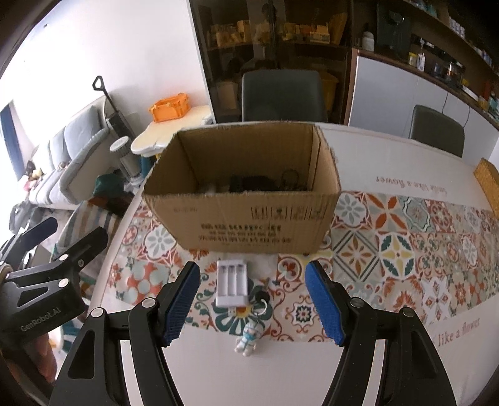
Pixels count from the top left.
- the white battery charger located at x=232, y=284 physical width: 4.8 cm
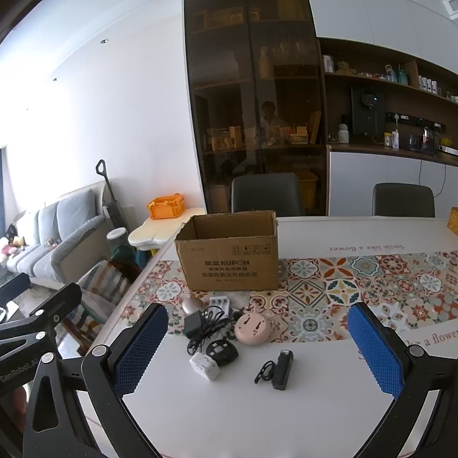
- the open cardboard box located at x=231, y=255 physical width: 22.9 cm
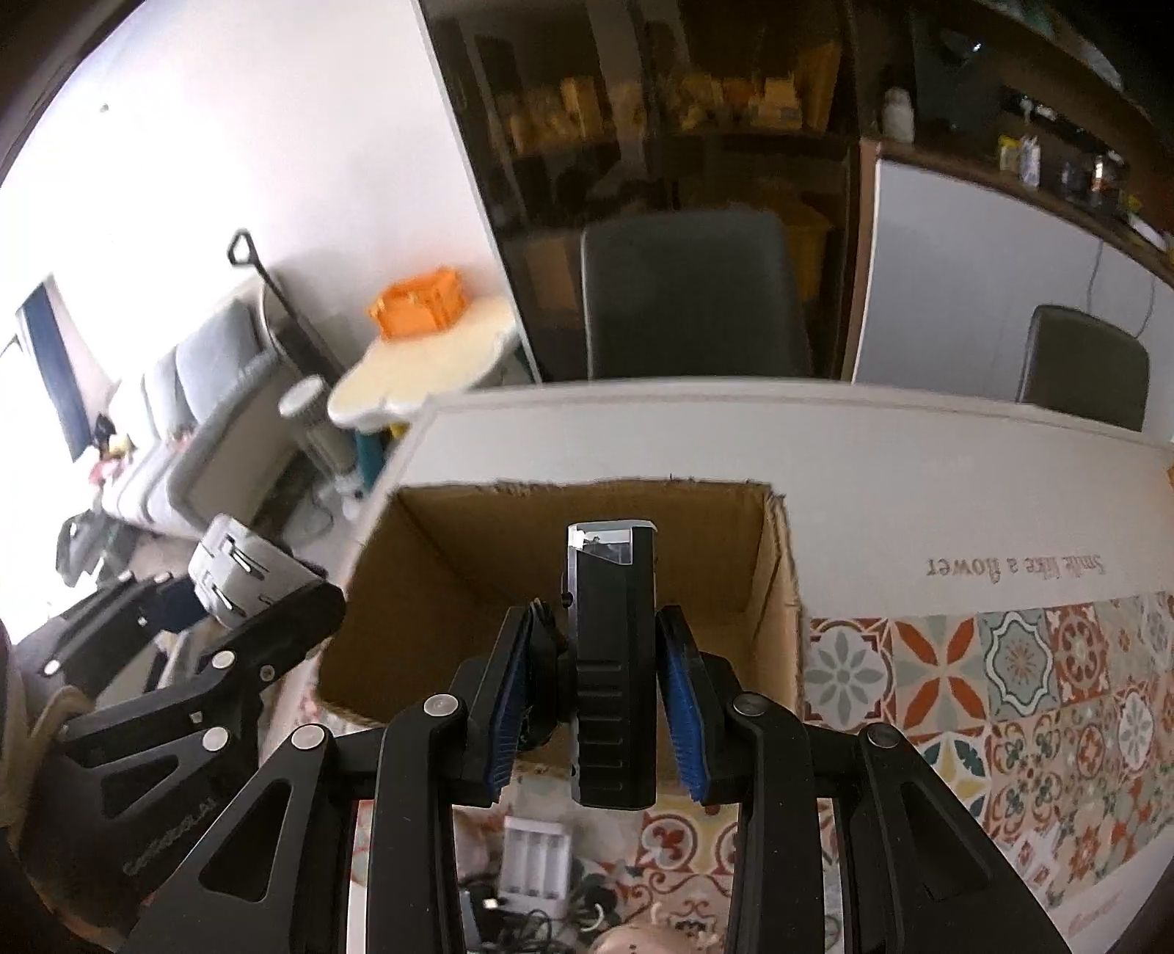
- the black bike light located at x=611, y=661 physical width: 1.8 cm
